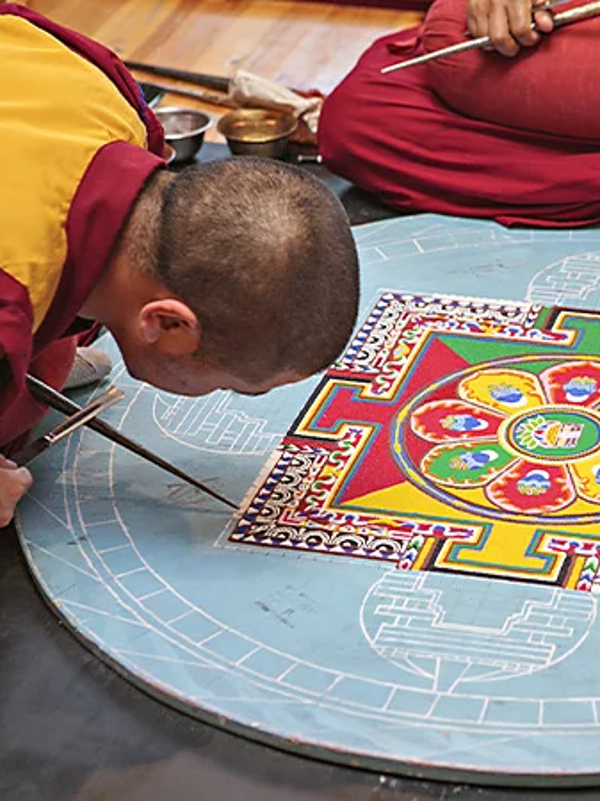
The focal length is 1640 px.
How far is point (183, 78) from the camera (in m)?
4.777
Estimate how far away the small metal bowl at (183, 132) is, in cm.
428.5
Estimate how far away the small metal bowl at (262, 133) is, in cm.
425.8
